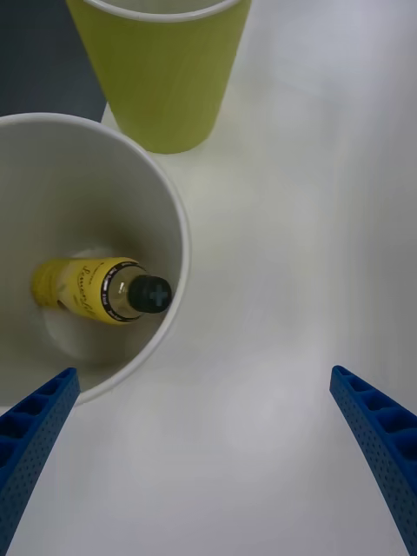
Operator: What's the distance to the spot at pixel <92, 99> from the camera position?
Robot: 20.3 in
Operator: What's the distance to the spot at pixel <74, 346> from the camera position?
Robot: 16.8 in
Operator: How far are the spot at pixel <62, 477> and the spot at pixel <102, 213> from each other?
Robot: 12.1 in
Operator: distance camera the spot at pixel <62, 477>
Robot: 15.5 in
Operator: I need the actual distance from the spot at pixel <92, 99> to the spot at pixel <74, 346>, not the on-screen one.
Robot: 14.5 in
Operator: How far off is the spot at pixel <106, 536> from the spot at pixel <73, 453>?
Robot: 3.9 in
